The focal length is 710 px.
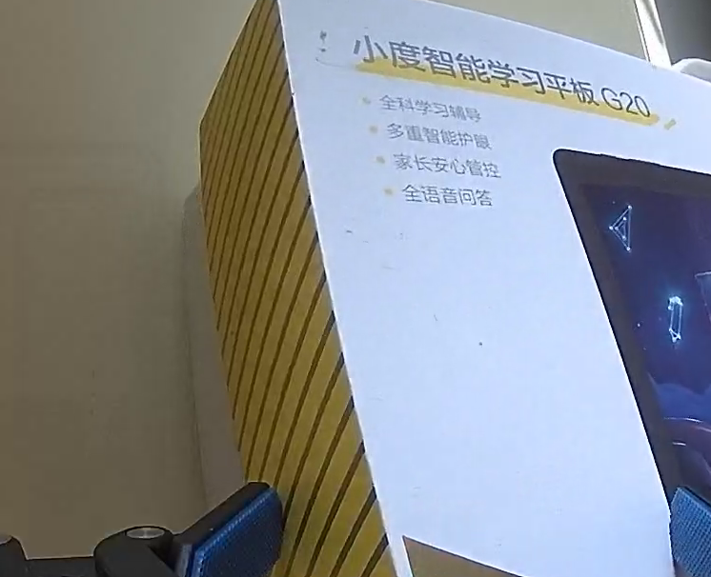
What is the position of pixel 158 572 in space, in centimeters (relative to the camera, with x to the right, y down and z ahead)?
(-2.8, 3.8, 8.9)

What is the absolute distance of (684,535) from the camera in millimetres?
123

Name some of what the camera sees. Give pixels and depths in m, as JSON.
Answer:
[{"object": "large white tablet box", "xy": [472, 318], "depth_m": 0.144}]

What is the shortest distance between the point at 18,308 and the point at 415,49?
16.9cm

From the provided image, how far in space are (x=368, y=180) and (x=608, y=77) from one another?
0.098m

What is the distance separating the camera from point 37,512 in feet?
0.760

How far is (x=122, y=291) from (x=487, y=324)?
0.165m

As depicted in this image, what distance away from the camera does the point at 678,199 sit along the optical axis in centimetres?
18.9

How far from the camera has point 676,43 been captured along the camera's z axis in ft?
3.542

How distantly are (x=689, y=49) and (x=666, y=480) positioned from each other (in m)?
1.171

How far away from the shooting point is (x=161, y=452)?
0.844 feet

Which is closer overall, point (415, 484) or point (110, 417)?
point (415, 484)

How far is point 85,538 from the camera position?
23.8 cm

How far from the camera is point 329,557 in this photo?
136 millimetres

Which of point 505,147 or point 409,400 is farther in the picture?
point 505,147

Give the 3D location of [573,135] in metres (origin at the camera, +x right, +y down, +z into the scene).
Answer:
(0.057, -0.042, 0.182)

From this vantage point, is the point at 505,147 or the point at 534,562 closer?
the point at 534,562

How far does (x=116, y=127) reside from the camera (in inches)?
10.66
